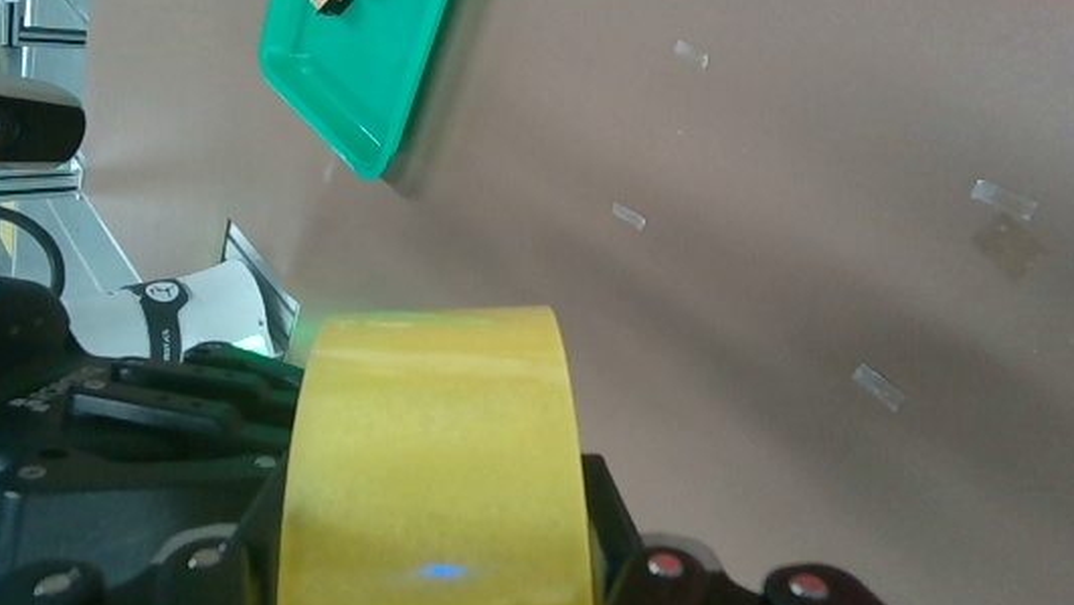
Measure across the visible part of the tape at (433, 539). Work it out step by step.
Physical size ~ 4.9 cm
Opposite edges: (286, 499), (583, 499)
Apparent size = 583 - 286 = 297 px
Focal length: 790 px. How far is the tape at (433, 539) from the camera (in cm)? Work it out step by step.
Depth = focal length * physical size / apparent size = 790 * 4.9 / 297 = 13.0 cm
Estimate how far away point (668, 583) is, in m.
0.11
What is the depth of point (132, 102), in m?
1.26
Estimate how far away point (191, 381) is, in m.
0.23
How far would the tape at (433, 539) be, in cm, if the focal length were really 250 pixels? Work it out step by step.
Depth = focal length * physical size / apparent size = 250 * 4.9 / 297 = 4.1 cm
